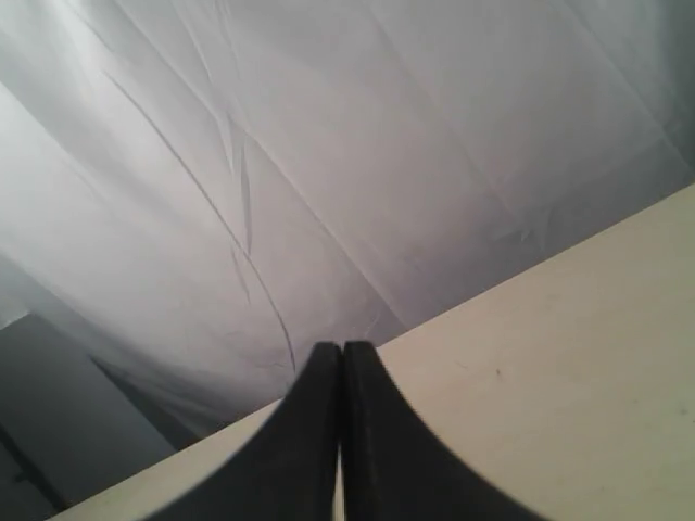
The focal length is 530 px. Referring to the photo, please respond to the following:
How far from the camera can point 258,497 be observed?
62 millimetres

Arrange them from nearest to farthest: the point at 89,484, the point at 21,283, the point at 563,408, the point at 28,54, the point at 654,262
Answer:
the point at 563,408 → the point at 654,262 → the point at 28,54 → the point at 21,283 → the point at 89,484

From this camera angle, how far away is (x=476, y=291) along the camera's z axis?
834 mm

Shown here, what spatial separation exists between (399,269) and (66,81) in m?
0.570

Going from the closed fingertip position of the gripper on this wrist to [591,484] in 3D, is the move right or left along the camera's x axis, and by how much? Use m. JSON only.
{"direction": "right", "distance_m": 0.166}

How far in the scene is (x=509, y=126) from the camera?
0.726m

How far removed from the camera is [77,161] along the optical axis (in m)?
0.851

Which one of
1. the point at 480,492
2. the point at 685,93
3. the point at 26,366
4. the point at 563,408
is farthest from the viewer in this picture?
the point at 26,366

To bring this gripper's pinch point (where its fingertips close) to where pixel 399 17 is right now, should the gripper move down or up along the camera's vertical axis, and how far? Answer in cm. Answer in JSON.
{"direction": "up", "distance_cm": 31.5}

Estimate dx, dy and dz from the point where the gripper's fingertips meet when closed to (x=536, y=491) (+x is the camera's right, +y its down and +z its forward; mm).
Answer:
(138, 149, 267)

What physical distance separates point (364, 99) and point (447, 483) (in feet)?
2.334

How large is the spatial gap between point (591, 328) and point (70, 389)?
1.016 meters

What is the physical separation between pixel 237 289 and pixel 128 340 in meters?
0.261

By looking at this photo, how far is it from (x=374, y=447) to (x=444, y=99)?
69.7cm

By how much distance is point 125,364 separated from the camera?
105.6 cm

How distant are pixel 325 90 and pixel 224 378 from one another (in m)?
0.572

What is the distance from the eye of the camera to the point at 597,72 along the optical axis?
2.242 feet

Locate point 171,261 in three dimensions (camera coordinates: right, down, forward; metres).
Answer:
(-0.297, 0.039, 0.913)

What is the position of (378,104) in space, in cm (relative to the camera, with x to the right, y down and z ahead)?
(4.6, -18.5, 74.2)

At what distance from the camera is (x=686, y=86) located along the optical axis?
67.7 centimetres

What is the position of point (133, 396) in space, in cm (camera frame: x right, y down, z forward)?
(-42.6, 31.8, 108.2)

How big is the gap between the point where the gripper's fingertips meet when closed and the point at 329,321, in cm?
79.6

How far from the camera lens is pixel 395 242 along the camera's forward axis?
0.825 metres

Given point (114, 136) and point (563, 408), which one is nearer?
point (563, 408)

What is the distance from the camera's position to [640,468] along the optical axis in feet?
1.157

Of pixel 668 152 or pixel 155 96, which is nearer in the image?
pixel 668 152

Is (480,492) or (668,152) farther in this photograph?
(668,152)
